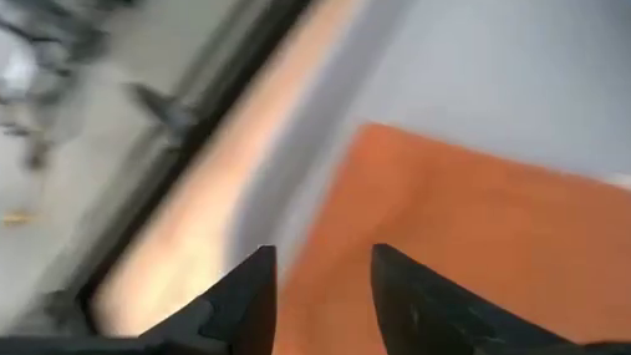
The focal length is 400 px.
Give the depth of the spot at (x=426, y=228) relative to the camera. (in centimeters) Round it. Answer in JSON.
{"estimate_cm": 18}
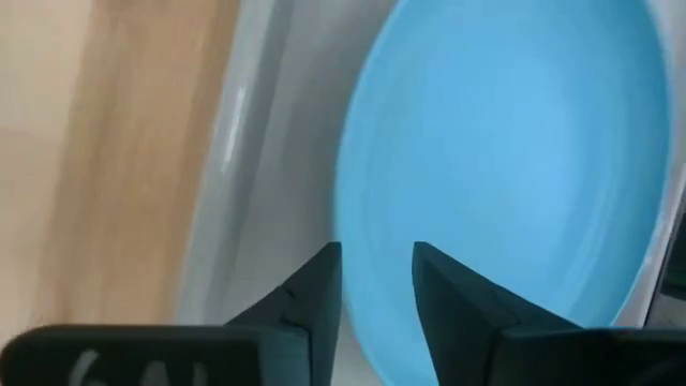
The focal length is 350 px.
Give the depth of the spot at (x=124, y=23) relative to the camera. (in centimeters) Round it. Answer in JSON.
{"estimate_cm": 11}
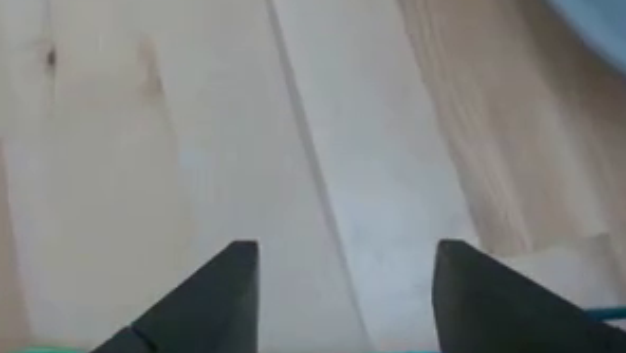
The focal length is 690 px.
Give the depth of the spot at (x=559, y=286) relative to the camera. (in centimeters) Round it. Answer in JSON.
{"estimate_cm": 22}
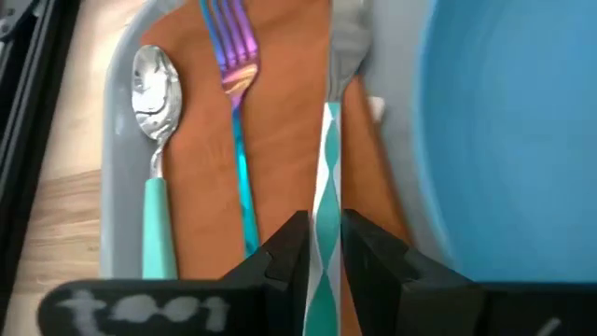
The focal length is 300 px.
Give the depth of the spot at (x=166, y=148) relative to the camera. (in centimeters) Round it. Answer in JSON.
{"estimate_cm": 18}
